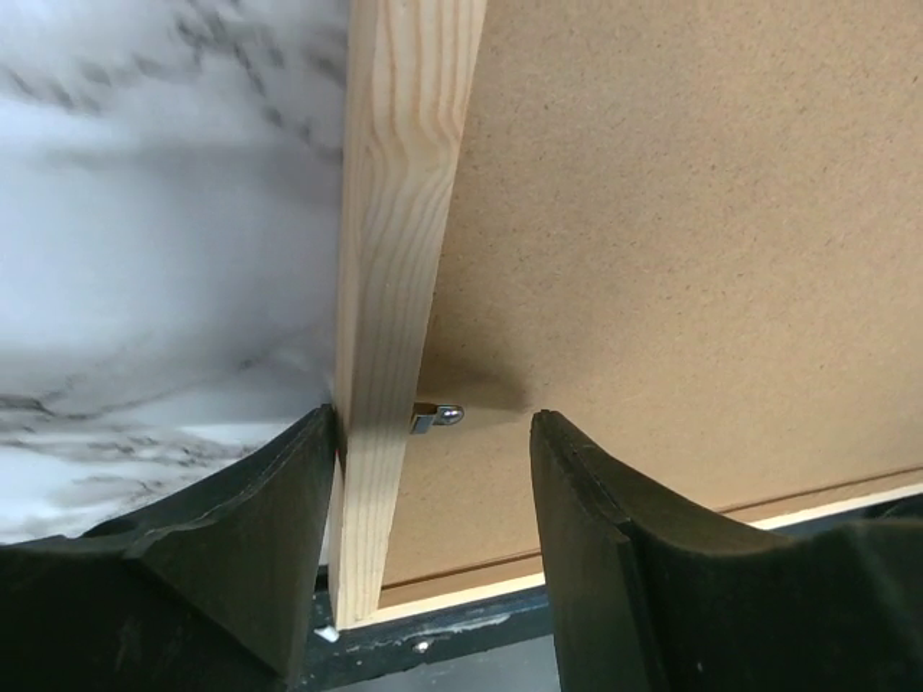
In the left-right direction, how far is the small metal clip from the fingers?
Left 0.4 cm.
